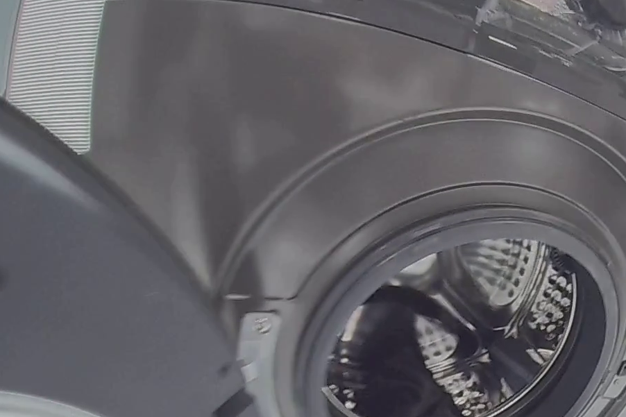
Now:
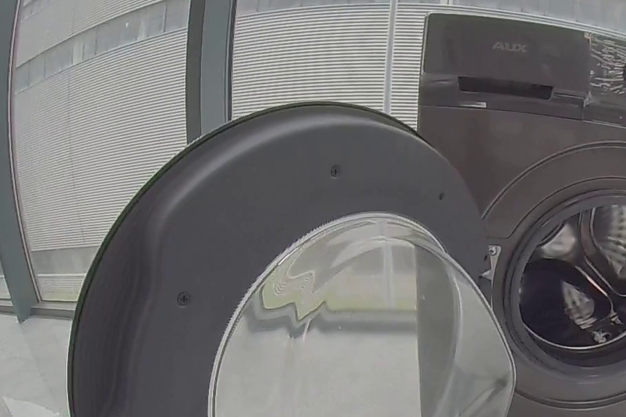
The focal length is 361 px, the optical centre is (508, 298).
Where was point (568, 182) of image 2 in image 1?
[426, 187]
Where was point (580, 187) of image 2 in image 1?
[452, 199]
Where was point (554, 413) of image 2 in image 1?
out of view
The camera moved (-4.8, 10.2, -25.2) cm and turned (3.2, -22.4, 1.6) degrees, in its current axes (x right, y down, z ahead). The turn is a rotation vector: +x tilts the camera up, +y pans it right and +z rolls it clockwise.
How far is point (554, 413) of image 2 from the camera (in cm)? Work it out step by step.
In image 1: out of view, so can't triangulate
Depth by eye ≈ 64.6 cm
